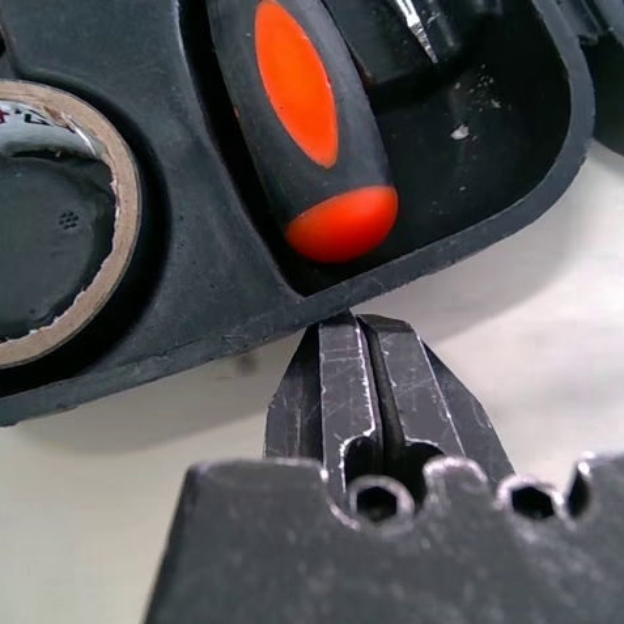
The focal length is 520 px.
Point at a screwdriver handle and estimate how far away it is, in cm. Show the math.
Pixel: (308, 131)
Edge pixels: (246, 142), (367, 98)
Size in pixels = √((367 - 246)² + (142 - 98)²) = 129 px
Physical size ≈ 2.6 cm
Distance = focal length · physical size / size in pixels = 520 · 2.6 / 129 = 10.5 cm
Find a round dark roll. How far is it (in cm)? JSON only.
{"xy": [12, 234], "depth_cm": 11.1}
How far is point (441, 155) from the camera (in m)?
0.12
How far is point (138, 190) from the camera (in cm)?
10.3
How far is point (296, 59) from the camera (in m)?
0.10
